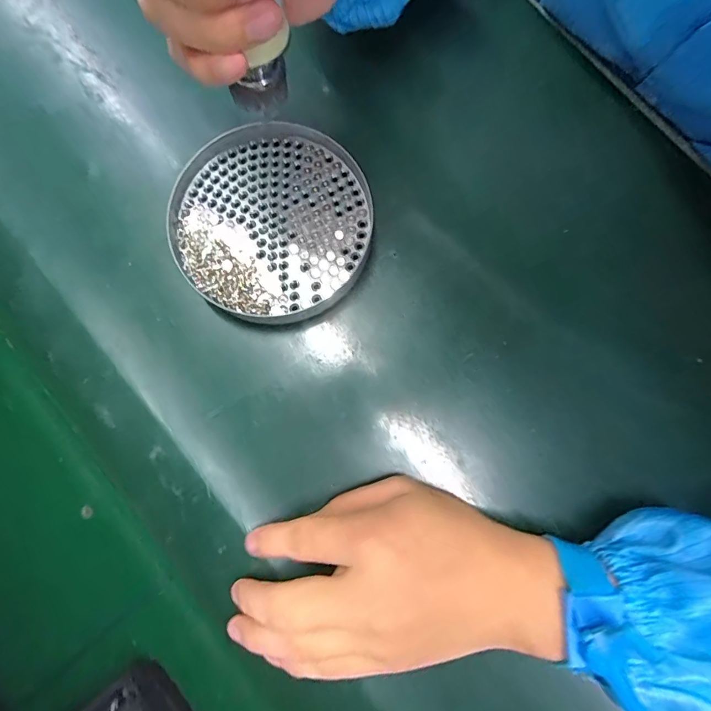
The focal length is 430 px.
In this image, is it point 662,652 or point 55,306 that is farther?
point 55,306

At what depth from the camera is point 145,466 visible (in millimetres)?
242

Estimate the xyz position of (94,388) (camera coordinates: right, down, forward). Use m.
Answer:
(-0.148, 0.019, 0.246)

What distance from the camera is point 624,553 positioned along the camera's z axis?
0.643ft

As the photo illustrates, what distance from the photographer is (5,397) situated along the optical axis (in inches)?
9.91

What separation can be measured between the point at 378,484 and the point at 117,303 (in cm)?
18.3

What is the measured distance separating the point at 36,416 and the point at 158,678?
0.156 m

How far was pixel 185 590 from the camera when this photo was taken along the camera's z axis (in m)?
0.236

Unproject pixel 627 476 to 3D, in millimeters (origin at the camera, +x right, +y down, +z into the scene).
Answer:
(152, 68, 243)

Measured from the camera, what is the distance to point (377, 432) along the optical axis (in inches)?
9.83

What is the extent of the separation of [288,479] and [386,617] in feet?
0.286

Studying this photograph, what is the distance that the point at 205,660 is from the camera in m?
0.226

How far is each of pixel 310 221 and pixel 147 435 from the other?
0.152 metres

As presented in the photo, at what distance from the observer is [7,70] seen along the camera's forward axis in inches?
11.15

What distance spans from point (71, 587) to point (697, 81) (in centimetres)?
42.9

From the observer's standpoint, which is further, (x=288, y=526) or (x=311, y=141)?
(x=311, y=141)

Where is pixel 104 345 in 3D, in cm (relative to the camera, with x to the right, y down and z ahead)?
(-14.4, -0.6, 25.0)

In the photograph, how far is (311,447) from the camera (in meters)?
0.247

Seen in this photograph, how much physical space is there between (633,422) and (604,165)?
0.167 metres

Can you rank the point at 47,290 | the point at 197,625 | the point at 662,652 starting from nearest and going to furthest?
the point at 662,652 → the point at 197,625 → the point at 47,290

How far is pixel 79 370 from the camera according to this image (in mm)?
247

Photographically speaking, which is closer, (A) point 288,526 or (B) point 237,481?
(A) point 288,526

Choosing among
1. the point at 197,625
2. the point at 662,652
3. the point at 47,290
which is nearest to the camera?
the point at 662,652
